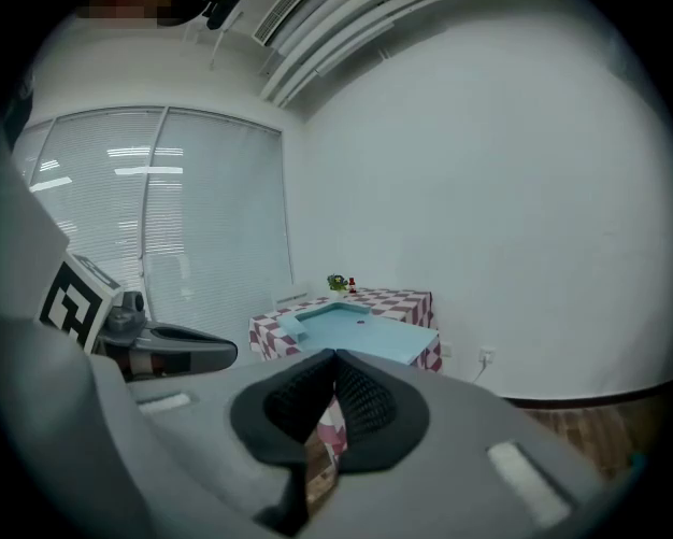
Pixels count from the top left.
depth at the surface at [251, 275] (cm): 114.8
depth order the surface at [352, 344] vs the surface at [475, 363] - farther: surface at [475, 363]
viewer distance to the surface at [306, 348] (cm): 43.1
the surface at [348, 125] or the surface at [298, 195] farther away: surface at [298, 195]
est. distance the surface at [348, 125] to the surface at [352, 344] (cm): 156.7
estimated depth of the surface at [251, 308] (cm): 112.7
point-to-point distance the surface at [251, 275]–the surface at [251, 308] (cm): 24.6
